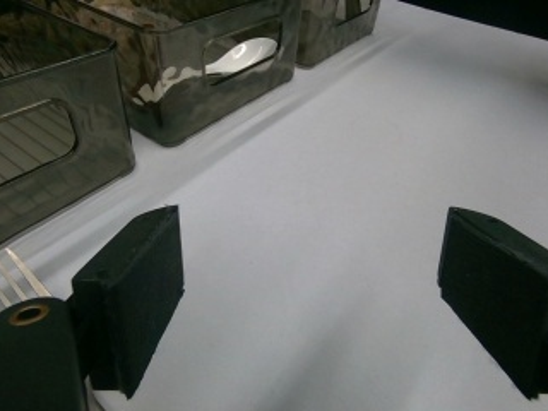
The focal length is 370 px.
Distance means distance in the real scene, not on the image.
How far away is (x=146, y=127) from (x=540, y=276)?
23.6 centimetres

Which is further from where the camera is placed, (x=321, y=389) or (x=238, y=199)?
(x=238, y=199)

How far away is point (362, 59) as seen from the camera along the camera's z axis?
1.251 ft

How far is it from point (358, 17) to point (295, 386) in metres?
0.366

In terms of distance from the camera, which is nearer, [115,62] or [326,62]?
[115,62]

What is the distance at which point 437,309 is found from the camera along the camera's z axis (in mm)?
182

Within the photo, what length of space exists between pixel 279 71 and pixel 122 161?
156 mm

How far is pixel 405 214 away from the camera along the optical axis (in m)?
0.227

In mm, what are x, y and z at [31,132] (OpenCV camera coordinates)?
(-160, -48, 246)

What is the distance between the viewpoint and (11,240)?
0.185 metres

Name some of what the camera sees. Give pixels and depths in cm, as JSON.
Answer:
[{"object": "white spoon", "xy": [247, 53], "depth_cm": 27.0}]

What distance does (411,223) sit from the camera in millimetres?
222

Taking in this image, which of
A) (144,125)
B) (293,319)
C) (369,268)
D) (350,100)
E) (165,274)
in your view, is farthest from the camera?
(350,100)

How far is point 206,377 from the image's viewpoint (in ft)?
0.493

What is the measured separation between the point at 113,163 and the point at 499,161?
26.9cm

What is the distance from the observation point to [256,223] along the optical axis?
21.1cm

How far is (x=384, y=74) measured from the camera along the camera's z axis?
14.21 inches

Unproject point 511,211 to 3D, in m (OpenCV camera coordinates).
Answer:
(0.155, 0.004, 0.239)
